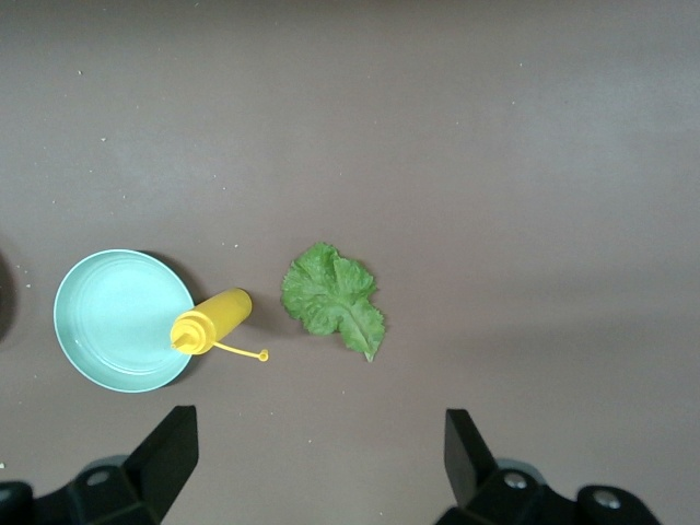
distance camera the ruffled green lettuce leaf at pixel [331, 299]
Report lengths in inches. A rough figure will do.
22in

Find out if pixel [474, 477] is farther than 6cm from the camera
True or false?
true

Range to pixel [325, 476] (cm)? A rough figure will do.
61cm

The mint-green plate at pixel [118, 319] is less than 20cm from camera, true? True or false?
false

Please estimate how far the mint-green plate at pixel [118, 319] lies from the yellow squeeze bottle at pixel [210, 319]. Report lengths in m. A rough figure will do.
0.23m

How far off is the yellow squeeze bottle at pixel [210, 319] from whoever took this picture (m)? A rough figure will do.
0.44m

